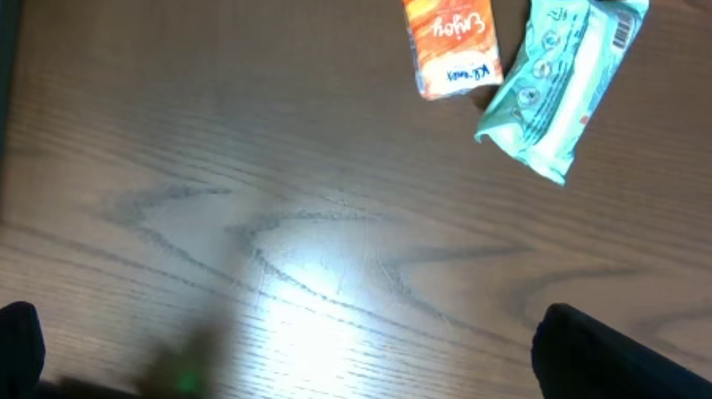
**Question:** Tell me which way, left or right, the TCP should go for the package @ (583,30).
**Answer:** right

**Question:** How far must you still advance to be level with the package @ (583,30) (centimetres)? Round it. Number only.
**Answer:** 25

